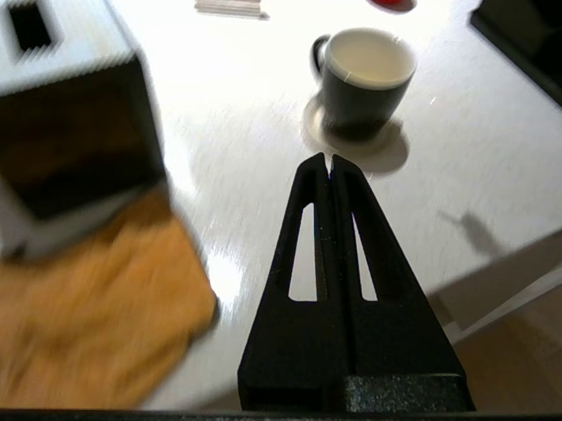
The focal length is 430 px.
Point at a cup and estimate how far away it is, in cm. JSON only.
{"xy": [361, 57], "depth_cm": 45.8}
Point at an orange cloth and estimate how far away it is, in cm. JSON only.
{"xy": [92, 314], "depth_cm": 32.0}
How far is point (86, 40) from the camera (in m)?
0.314
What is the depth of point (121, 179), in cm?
40.2
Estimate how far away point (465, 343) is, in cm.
127.6
